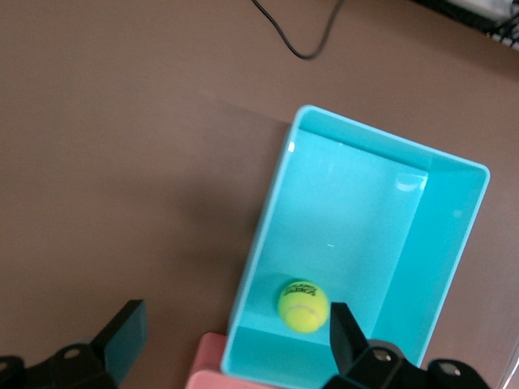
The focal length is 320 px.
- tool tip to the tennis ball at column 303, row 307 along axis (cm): 22.2
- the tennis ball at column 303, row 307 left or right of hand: right
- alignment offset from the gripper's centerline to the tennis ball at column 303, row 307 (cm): 6.6 right; 10.9 down
